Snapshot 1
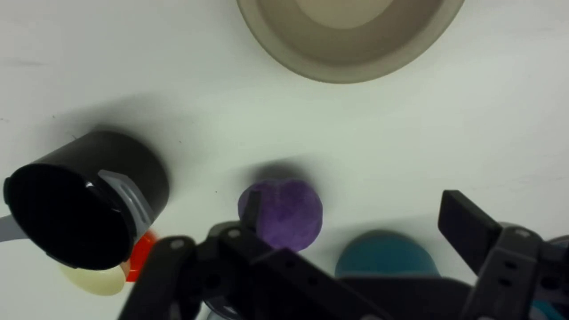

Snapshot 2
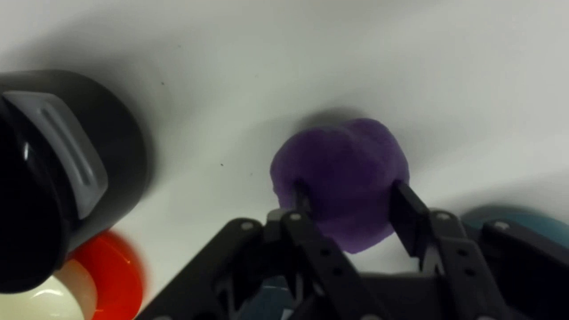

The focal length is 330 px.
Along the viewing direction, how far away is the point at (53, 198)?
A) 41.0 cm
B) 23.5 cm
B)

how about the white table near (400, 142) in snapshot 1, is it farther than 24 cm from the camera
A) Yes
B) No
A)

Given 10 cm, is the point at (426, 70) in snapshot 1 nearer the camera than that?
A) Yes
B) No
B)

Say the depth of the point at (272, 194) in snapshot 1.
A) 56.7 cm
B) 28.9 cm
B)

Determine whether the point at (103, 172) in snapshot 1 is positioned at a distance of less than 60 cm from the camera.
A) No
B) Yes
B)

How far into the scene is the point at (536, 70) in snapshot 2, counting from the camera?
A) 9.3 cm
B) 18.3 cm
B)

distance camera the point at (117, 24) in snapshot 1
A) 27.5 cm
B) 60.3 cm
A)

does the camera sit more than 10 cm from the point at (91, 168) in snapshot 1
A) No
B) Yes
B)

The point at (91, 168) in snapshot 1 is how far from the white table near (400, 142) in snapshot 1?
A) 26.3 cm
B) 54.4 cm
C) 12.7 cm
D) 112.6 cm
A)

